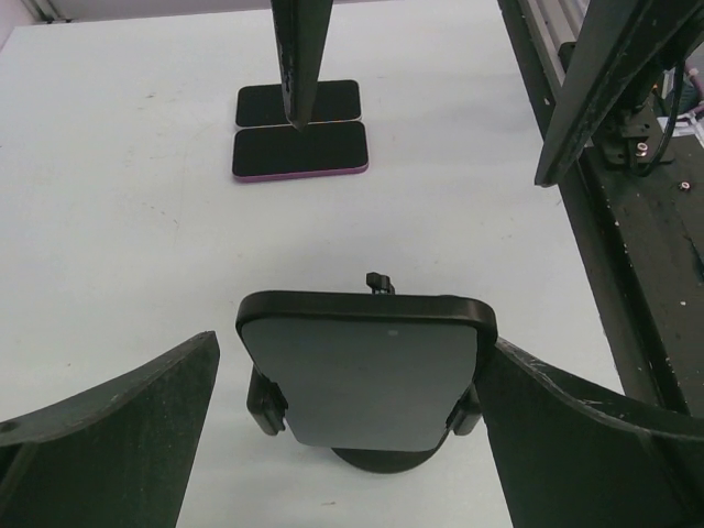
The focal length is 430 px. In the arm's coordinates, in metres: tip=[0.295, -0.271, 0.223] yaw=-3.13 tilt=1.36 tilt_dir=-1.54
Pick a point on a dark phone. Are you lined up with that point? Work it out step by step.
Dark phone: pixel (363, 380)
Going straight down, the gripper lands at: (350, 318)
Offset right in the picture ≈ 0.003 m
Offset up in the picture ≈ -0.019 m
Picture right, in the arm's axes = (cos(yaw), sin(yaw)) = (cos(-3.13), sin(-3.13)) = (-1.000, -0.012)
Picture up, in the arm's axes = (-sin(yaw), cos(yaw)) = (0.012, -1.000)
Move = offset right × picture right + offset up × picture up = 0.003 × (-1.000, -0.012) + (-0.019) × (0.012, -1.000) = (-0.003, 0.019) m
Goal = tip + move = (0.295, -0.271) + (-0.003, 0.019) = (0.292, -0.252) m
Distance to move = √((-0.003)² + 0.019²) = 0.019 m
Lined up (within 0.02 m)? 0.019 < 0.02, so yes
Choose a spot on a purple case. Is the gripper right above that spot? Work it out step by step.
Purple case: pixel (298, 151)
Going straight down, the gripper lands at: (350, 318)
Offset right in the picture ≈ -0.077 m
Offset up in the picture ≈ 0.275 m
Picture right, in the arm's axes = (cos(yaw), sin(yaw)) = (cos(-3.13), sin(-3.13)) = (-1.000, -0.012)
Picture up, in the arm's axes = (-sin(yaw), cos(yaw)) = (0.012, -1.000)
Move = offset right × picture right + offset up × picture up = -0.077 × (-1.000, -0.012) + 0.275 × (0.012, -1.000) = (0.080, -0.274) m
Goal = tip + move = (0.295, -0.271) + (0.080, -0.274) = (0.375, -0.545) m
Distance to move = √(0.080² + (-0.274)²) = 0.285 m
Lined up (within 0.02 m)? 0.285 ≥ 0.02, so no
